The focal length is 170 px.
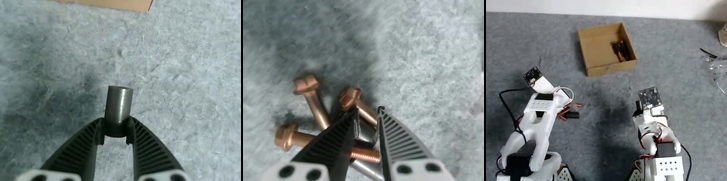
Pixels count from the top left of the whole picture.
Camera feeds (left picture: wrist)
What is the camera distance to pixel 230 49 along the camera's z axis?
23.1cm

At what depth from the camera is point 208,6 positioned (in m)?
0.250

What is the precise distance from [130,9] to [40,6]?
0.363 ft

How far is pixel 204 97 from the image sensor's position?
7.93 inches

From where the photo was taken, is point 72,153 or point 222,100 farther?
point 222,100

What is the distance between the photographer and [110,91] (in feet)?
0.393

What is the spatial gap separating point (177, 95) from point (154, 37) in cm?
8.0

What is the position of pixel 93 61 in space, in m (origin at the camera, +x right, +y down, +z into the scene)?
(-0.036, -0.033, 0.194)

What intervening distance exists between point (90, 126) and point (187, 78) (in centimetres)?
14.3

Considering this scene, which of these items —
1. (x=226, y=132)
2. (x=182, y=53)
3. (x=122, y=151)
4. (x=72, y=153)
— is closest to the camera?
(x=72, y=153)

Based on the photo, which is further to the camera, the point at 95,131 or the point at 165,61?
the point at 165,61

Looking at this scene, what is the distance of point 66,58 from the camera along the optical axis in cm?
19.0

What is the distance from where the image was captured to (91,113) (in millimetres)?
175

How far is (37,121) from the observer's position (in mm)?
165

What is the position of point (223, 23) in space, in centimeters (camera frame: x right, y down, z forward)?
(14.1, -9.6, 24.4)

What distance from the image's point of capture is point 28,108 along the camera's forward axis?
167 mm

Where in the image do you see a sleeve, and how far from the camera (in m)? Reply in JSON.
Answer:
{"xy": [119, 105], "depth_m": 0.115}

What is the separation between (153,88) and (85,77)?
0.077 meters
